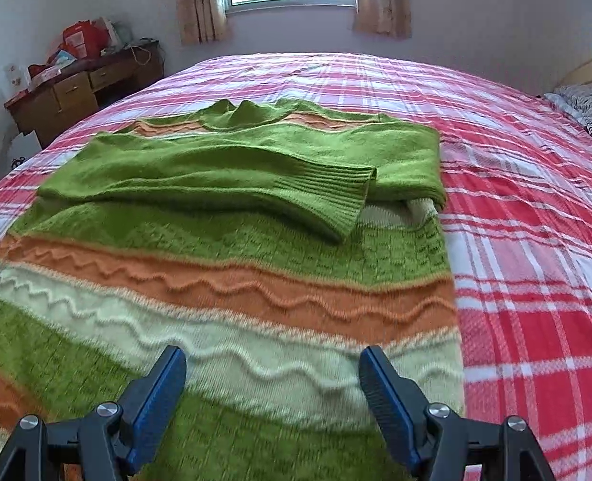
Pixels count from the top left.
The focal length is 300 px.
line length the sweater at 219,249 to the ribbed cuff at 334,192: 8.6 centimeters
line length the spot at 440,71 to the spot at 41,298: 121.8 centimeters
line length the spot at 51,258 to the spot at 333,153: 25.5 centimeters
